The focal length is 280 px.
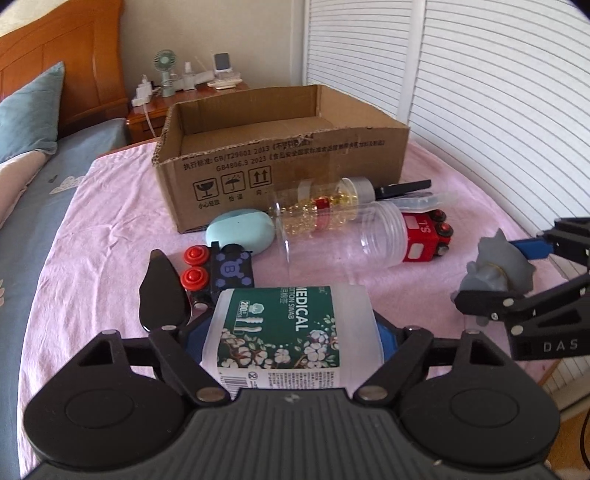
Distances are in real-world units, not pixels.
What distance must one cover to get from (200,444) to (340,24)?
1.151 m

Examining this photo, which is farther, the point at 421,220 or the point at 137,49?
the point at 137,49

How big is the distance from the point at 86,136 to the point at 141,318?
92.5 cm

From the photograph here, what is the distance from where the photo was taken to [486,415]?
42 mm

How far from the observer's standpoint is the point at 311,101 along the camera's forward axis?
0.429 metres

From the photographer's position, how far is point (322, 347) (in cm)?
11.2

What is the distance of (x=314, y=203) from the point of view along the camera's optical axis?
21.8 cm

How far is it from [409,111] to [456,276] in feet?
1.903

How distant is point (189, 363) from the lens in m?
0.072

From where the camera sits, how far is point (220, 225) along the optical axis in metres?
0.222

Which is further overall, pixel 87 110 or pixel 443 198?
pixel 87 110

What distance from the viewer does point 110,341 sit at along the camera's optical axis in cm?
7.7

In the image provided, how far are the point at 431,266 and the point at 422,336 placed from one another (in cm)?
15.0

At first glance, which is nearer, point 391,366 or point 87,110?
point 391,366

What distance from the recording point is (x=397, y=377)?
6.5 centimetres

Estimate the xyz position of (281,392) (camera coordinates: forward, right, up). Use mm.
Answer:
(60, -2, -35)

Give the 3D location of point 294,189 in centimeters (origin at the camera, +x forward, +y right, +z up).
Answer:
(23.2, 0.3, 5.0)

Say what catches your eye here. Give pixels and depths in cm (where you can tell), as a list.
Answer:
- mint case (239, 232): 21.6 cm
- white cotton swab box (291, 321): 12.4 cm
- open cardboard box (280, 162): 22.8 cm
- clear plastic jar (343, 240)
